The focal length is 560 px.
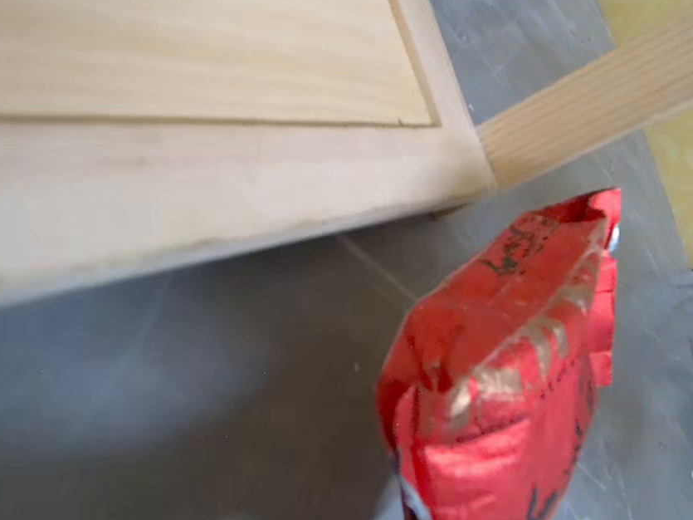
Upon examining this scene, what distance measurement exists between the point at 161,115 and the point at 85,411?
0.146 feet

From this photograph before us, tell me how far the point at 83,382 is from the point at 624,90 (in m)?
0.133

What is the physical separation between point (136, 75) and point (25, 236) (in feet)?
0.107

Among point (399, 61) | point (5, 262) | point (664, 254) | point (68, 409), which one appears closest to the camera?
point (5, 262)

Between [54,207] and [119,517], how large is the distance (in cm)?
4.6

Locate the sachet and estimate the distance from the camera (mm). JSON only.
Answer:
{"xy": [502, 389], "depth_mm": 79}

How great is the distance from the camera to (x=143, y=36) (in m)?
0.094

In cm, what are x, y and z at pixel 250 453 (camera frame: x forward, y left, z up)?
(10.8, 1.8, -3.5)

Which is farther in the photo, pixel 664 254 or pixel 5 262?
pixel 664 254

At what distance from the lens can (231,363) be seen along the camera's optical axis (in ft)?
0.365

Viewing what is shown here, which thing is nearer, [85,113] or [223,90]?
[85,113]

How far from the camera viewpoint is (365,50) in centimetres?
14.0

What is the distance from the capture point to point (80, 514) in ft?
0.282

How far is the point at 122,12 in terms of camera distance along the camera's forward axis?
3.63 inches

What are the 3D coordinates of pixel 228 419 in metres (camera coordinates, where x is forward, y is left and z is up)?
(0.107, 0.022, -0.028)

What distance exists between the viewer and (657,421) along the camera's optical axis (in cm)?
27.9

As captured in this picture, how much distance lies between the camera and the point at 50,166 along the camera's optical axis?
0.073 metres

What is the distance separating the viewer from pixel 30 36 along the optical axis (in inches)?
3.17
